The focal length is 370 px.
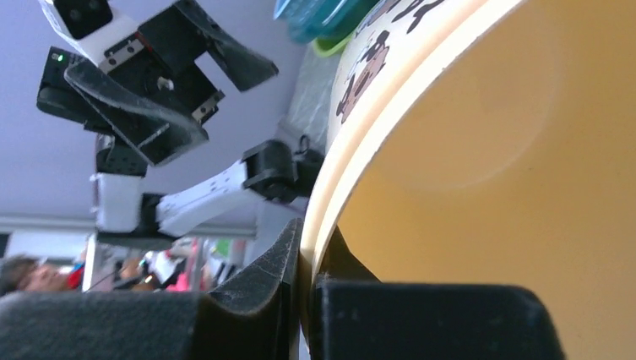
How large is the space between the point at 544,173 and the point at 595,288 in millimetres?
55

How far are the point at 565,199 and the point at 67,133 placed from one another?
2.620 ft

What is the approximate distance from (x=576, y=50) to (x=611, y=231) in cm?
8.0

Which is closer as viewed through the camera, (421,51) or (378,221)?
(421,51)

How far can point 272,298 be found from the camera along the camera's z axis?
0.068m

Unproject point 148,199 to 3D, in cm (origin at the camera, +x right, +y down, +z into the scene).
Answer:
(-29.3, 3.4, 64.2)

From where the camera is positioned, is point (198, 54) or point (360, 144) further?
point (198, 54)

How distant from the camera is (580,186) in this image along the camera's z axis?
162 millimetres

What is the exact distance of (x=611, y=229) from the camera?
155 mm

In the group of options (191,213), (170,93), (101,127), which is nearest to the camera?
(170,93)

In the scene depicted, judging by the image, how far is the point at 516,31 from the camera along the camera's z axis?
0.154 meters

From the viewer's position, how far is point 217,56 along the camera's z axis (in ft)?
1.177

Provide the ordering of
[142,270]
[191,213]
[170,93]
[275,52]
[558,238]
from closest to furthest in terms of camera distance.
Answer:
[558,238], [170,93], [191,213], [275,52], [142,270]

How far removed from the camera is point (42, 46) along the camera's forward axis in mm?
637

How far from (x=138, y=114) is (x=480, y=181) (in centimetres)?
27.2

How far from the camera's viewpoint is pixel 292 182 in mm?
565

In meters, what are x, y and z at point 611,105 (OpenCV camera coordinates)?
(0.125, -0.032, 0.150)

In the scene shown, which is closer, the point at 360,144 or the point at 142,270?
the point at 360,144

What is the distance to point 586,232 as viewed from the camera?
160 millimetres

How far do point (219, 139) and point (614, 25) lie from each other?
77.8 centimetres

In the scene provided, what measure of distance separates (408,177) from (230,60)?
240 millimetres

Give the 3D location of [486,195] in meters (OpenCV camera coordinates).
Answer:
(0.084, 0.008, 0.179)

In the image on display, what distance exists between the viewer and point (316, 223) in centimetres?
9.9
